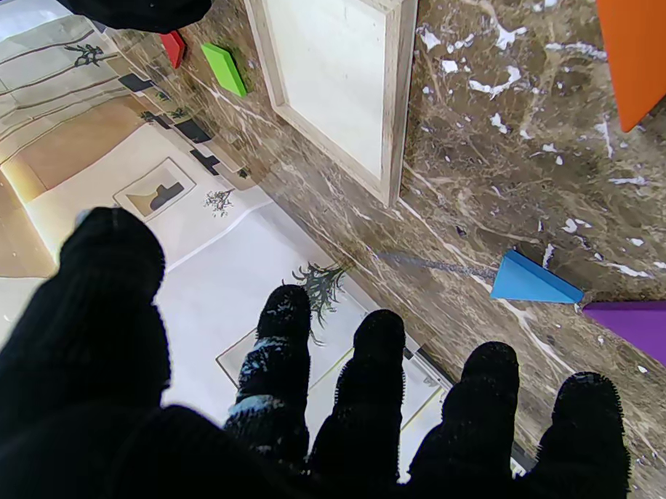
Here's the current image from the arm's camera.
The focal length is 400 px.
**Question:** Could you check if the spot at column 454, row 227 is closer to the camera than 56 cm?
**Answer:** yep

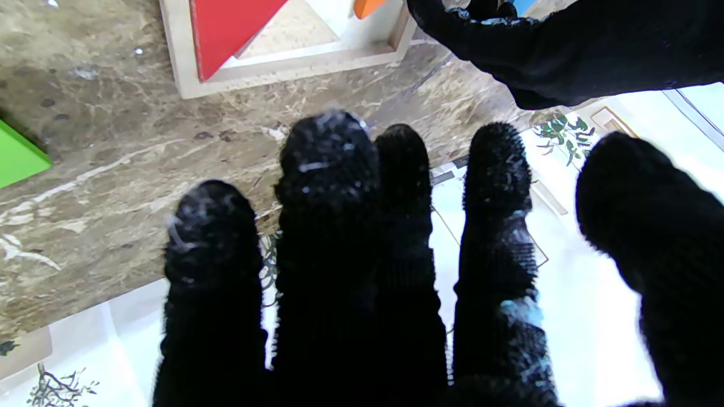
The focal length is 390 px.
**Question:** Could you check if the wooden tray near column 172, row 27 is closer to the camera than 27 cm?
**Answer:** yep

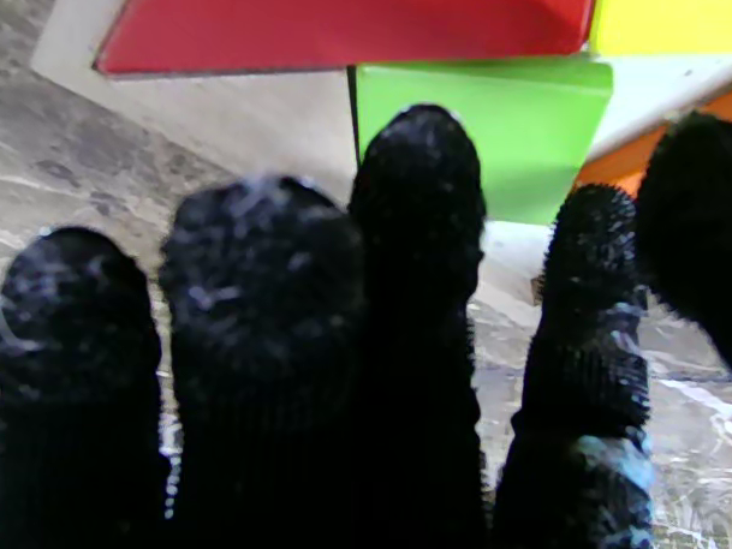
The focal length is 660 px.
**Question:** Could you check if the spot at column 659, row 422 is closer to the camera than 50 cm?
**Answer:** yep

